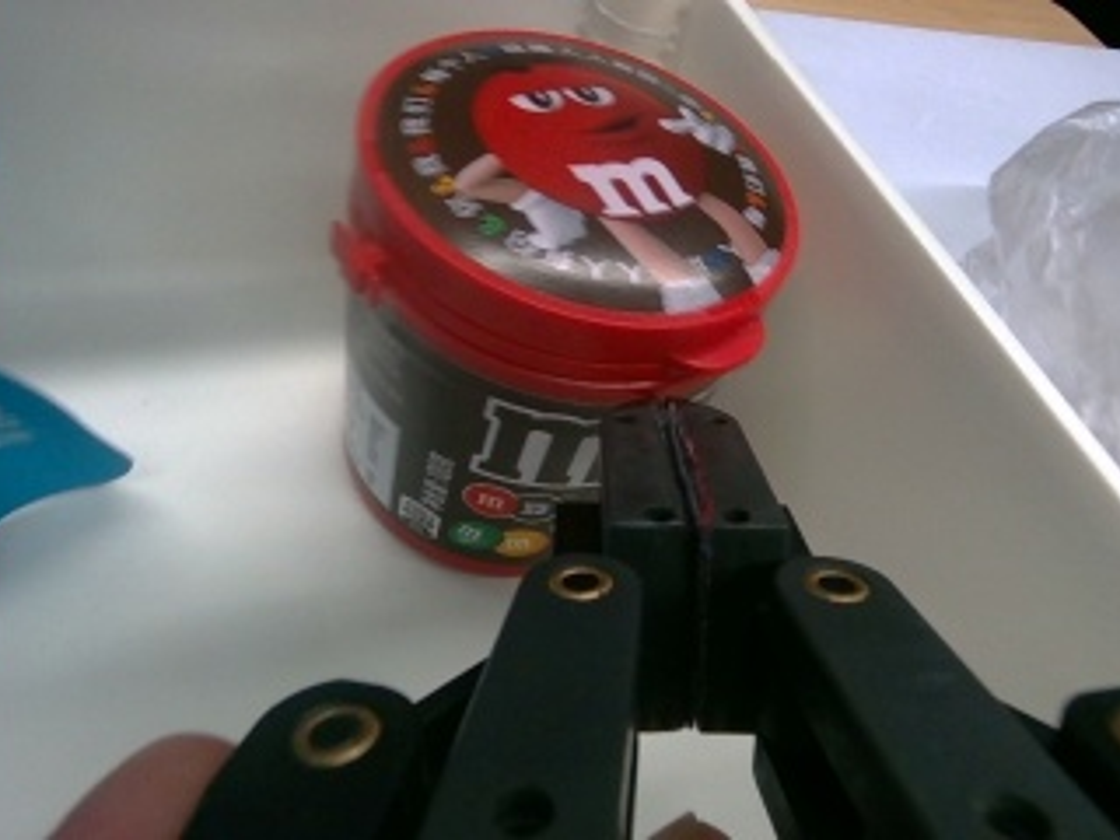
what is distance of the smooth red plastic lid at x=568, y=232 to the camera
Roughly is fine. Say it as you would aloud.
Ten centimetres.

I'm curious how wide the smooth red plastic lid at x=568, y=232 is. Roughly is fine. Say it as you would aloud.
Six centimetres.

